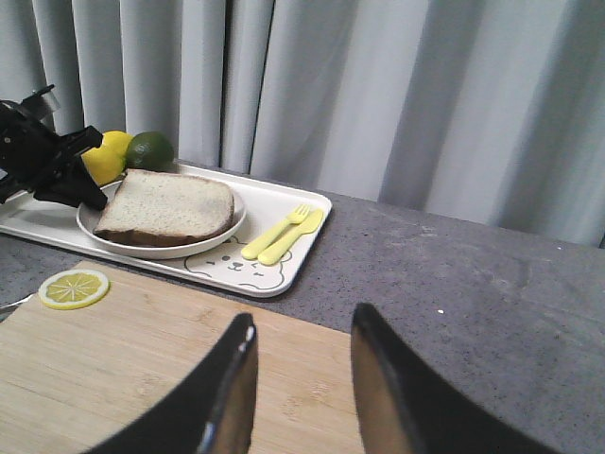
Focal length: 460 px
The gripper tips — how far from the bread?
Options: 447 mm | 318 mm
447 mm
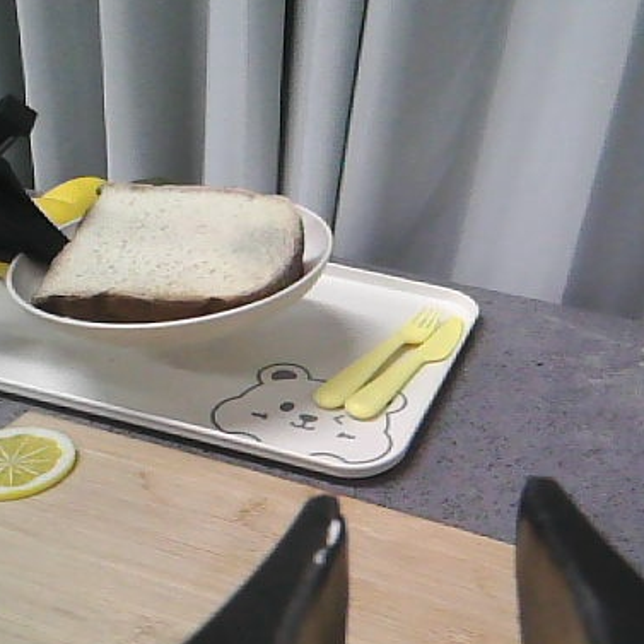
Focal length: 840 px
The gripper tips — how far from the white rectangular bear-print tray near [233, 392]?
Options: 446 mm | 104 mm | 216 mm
446 mm
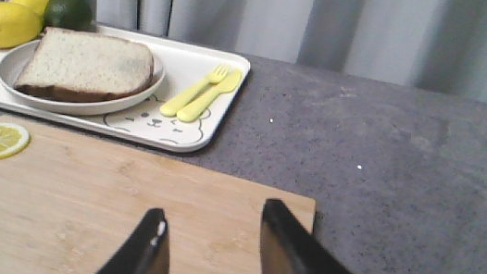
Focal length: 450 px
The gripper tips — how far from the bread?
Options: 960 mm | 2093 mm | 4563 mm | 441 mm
441 mm
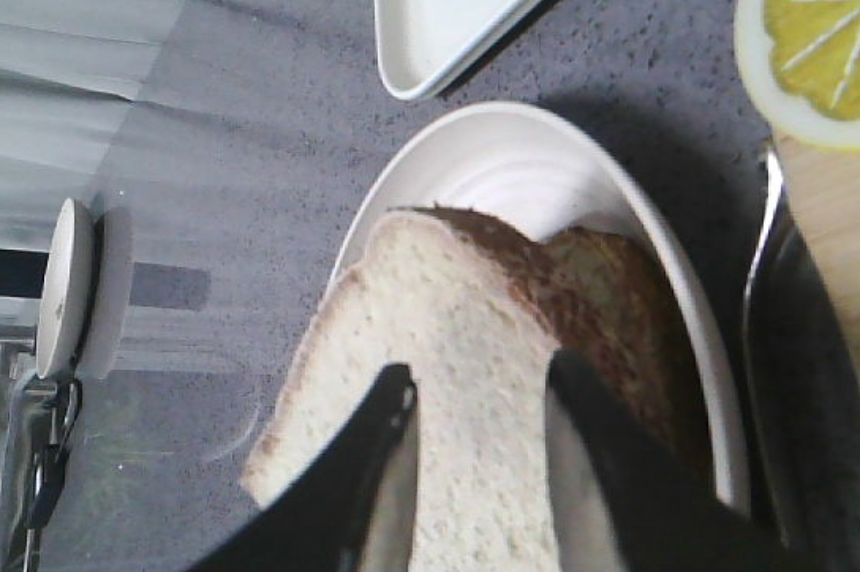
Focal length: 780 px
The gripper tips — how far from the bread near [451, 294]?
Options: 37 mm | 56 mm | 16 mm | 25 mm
56 mm
